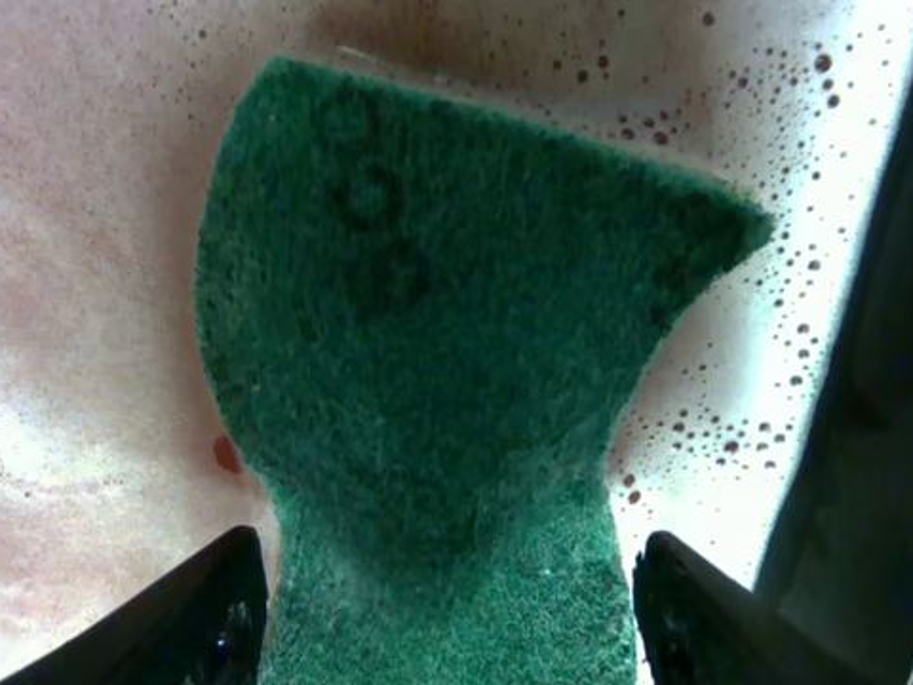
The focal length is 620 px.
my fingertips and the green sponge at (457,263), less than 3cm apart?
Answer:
No
